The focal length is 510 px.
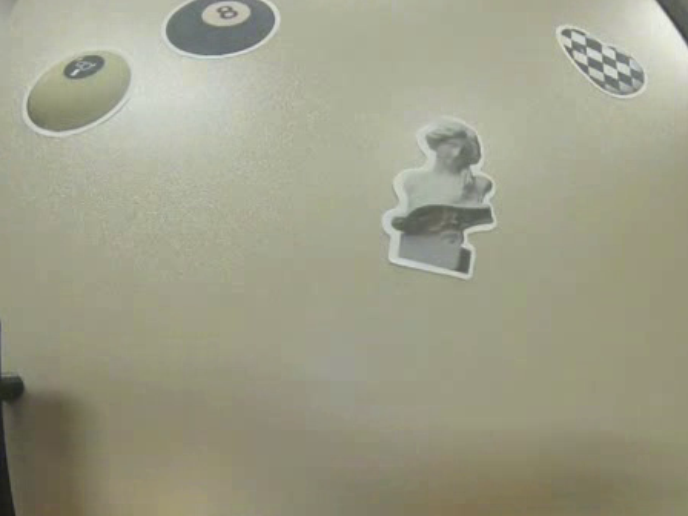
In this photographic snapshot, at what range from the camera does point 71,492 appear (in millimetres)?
131

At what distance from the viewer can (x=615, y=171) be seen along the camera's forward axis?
16.6 cm

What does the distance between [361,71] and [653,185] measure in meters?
0.122

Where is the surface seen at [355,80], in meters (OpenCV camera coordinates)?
(0.005, -0.076, 0.173)

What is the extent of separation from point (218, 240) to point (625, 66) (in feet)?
0.631

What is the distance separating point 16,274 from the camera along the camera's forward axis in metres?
0.150

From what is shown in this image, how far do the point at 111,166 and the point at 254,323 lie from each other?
8.5 centimetres

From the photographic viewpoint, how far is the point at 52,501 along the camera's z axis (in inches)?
5.07

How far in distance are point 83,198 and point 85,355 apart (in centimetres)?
6.4

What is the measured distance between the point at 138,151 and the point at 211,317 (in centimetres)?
7.5

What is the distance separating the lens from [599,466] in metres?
0.142

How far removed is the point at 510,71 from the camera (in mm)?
175

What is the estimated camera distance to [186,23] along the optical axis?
7.02 inches

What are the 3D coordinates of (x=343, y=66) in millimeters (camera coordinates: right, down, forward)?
(1, -84, 175)

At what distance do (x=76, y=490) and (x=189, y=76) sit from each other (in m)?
0.177

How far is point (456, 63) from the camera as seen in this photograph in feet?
0.577

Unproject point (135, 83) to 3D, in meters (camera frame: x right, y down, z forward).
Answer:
(-0.078, -0.082, 0.170)

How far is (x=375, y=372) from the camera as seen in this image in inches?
5.84
